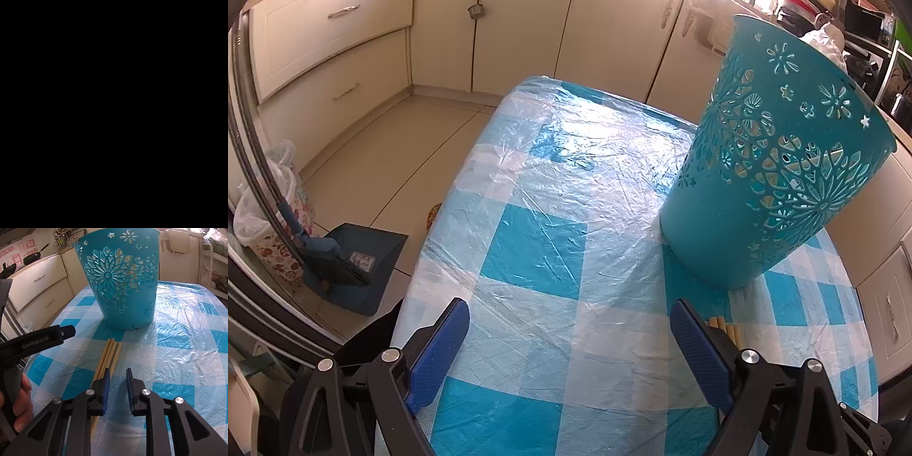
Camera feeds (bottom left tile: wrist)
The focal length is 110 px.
Query: Let me know how far beyond the checked plastic tablecloth located at (x=188, y=350) the spot at pixel (x=172, y=264) sits along the viewing direction.
A: 491 mm
B: 1070 mm
Result: A
Query: Does the chopsticks located at (x=108, y=353) fall at a range of less than 400 mm from the camera?
A: No
B: Yes
Result: B
Query: The spot at pixel (x=188, y=347) and the spot at pixel (x=177, y=379): which one is nearer to the camera?
A: the spot at pixel (x=188, y=347)
B: the spot at pixel (x=177, y=379)
Result: B
Query: Distance of the teal cut-out basket located at (x=122, y=280) from the lens?
A: 199 mm
B: 113 mm
Result: B
Query: Find the distance between the spot at pixel (x=135, y=257) and the camera.
A: 89 mm
B: 151 mm
Result: A
Query: Given the spot at pixel (x=183, y=386) and the spot at pixel (x=169, y=346), return the one farther from the camera.
A: the spot at pixel (x=169, y=346)
B: the spot at pixel (x=183, y=386)
Result: A
Query: Looking at this photo, what's the depth of the spot at pixel (x=207, y=372)?
A: 68 mm
B: 141 mm
C: 98 mm
D: 47 mm
Result: C
Query: How far would I have to move to get from the chopsticks located at (x=108, y=353) to the teal cut-out basket located at (x=122, y=280) in a straight line?
A: 99 mm
B: 67 mm
Result: A
